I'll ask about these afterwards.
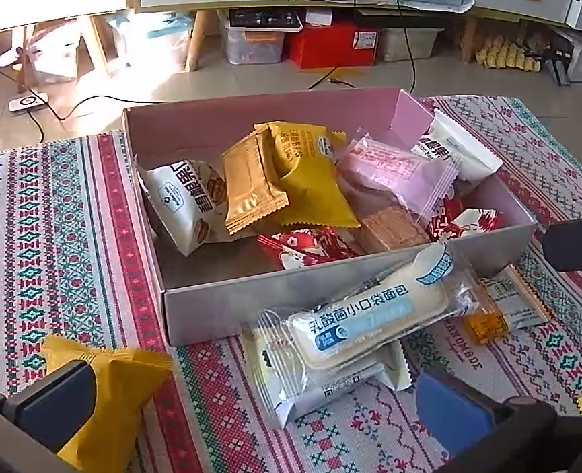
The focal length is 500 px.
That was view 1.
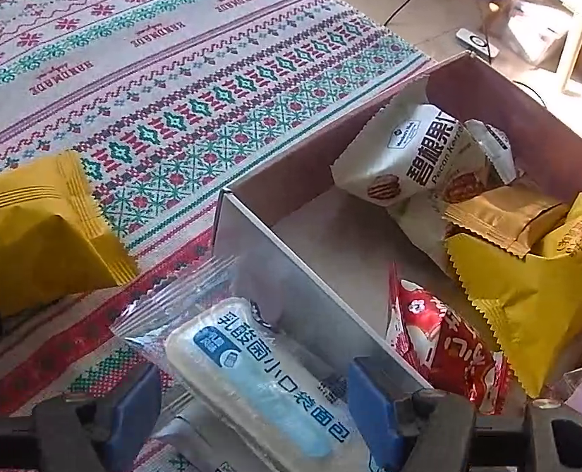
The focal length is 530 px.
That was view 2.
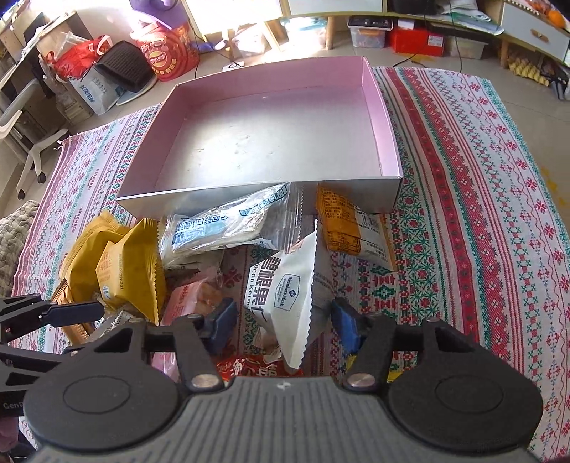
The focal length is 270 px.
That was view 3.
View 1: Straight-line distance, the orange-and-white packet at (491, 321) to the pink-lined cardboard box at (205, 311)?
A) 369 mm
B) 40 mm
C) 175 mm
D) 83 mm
C

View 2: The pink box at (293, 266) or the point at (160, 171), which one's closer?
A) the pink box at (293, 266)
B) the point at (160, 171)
A

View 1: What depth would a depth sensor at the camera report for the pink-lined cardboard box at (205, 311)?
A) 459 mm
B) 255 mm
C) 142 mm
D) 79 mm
B

